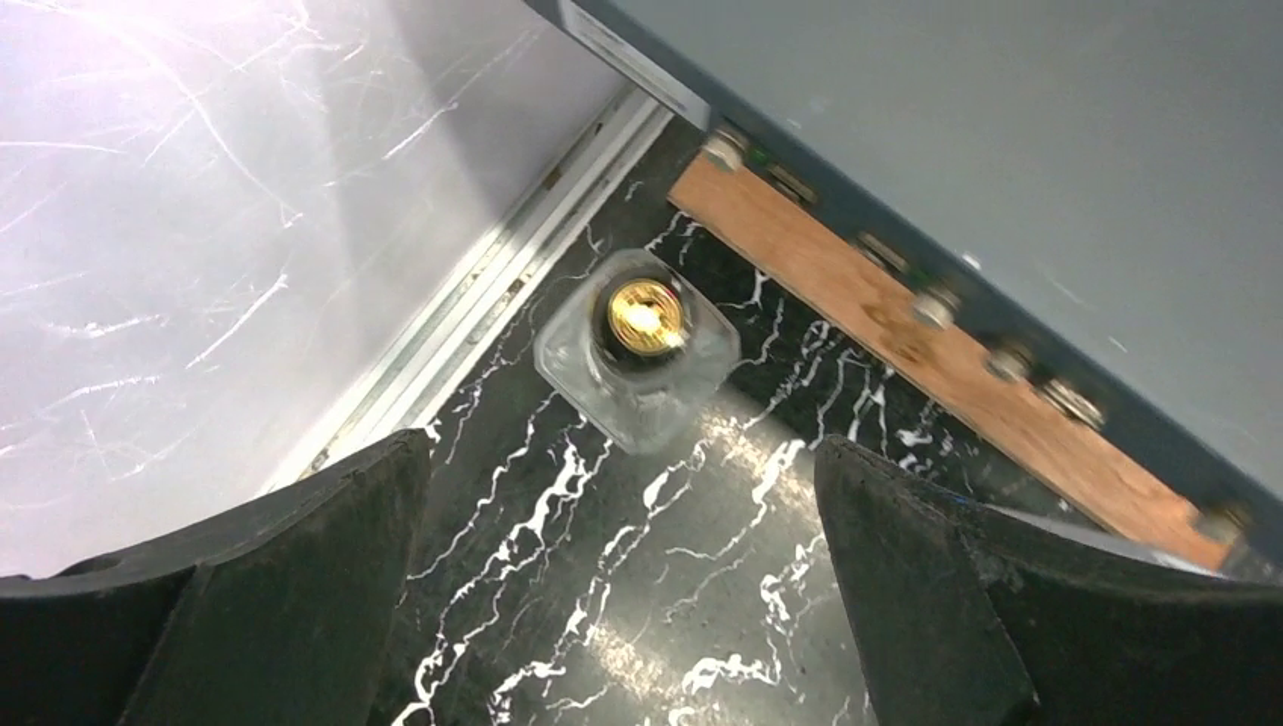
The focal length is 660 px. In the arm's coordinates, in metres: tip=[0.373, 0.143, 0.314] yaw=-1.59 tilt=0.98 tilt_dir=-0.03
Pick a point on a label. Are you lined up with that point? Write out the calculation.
Label: at (643, 71)
Going straight down, the gripper lands at: (615, 440)
Offset right in the picture ≈ 0.006 m
Offset up in the picture ≈ 0.097 m
Picture right, in the arm's axes = (cos(yaw), sin(yaw)) = (cos(-1.59), sin(-1.59)) = (-0.019, -1.000)
Picture up, in the arm's axes = (-sin(yaw), cos(yaw)) = (1.000, -0.019)
Move = offset right × picture right + offset up × picture up = 0.006 × (-0.019, -1.000) + 0.097 × (1.000, -0.019) = (0.097, -0.008) m
Target = tip + move = (0.373, 0.143) + (0.097, -0.008) = (0.470, 0.135) m
Distance to move = √(0.097² + (-0.008)²) = 0.097 m
Lined up (within 0.02 m)? 0.097 ≥ 0.02, so no
